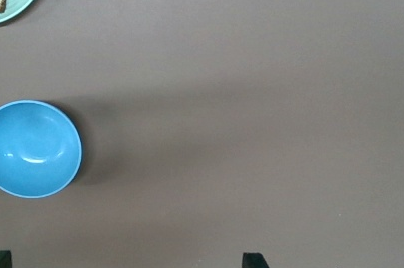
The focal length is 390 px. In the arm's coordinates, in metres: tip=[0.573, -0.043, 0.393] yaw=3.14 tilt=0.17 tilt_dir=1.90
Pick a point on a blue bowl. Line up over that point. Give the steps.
Blue bowl: pixel (29, 148)
Where the gripper would land: (129, 89)
Gap right in the picture ≈ -0.143 m
Gap up in the picture ≈ -0.077 m
Picture right, in the arm's axes = (cos(yaw), sin(yaw)) = (cos(3.14), sin(3.14)) = (-1.000, 0.002)
Picture up, in the arm's axes = (-sin(yaw), cos(yaw)) = (-0.002, -1.000)
Move = gap right · picture right + gap up · picture up = -0.143 · (-1.000, 0.002) + (-0.077) · (-0.002, -1.000) = (0.143, 0.077) m
New position = tip + move = (0.573, -0.043) + (0.143, 0.077) = (0.716, 0.034) m
Distance to move = √(0.143² + 0.077²) = 0.162 m
Lined up already (within 0.02 m)? 0.162 ≥ 0.02, so no
